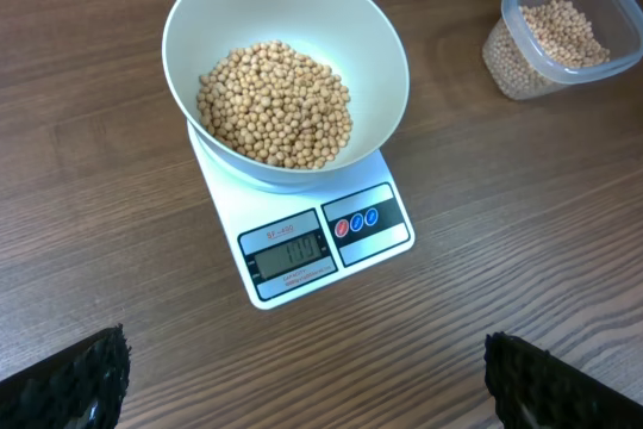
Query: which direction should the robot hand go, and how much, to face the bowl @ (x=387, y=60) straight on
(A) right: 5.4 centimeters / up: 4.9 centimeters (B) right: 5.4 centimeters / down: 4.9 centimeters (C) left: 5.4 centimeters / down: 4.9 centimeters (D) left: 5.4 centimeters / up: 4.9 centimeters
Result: (A)
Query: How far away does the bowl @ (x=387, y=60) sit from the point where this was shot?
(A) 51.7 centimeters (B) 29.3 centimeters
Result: (B)
